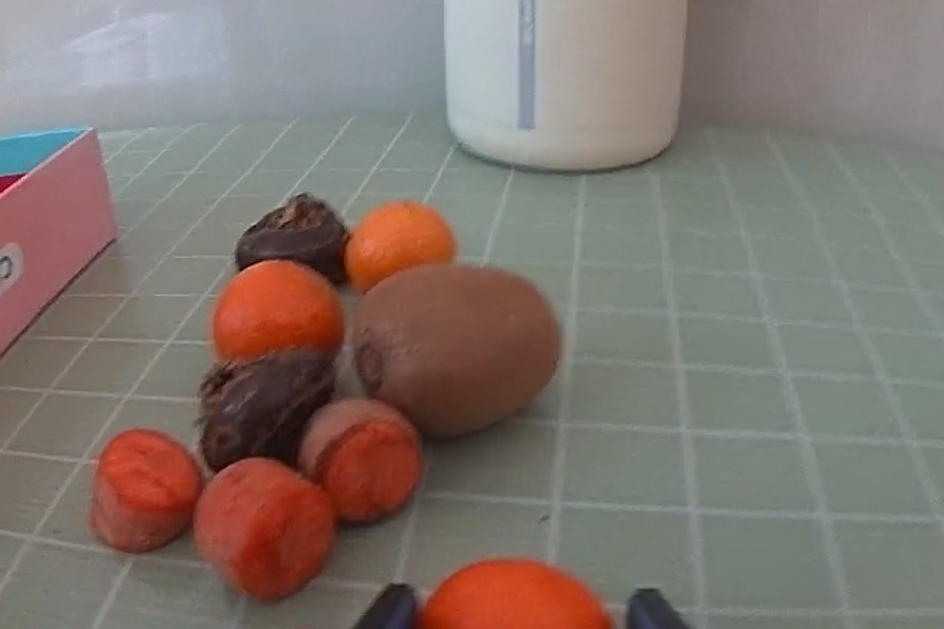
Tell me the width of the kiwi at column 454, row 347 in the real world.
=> roughly 2 inches
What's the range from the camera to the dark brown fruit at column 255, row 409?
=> roughly 7 inches
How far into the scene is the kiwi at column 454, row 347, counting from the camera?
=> roughly 8 inches
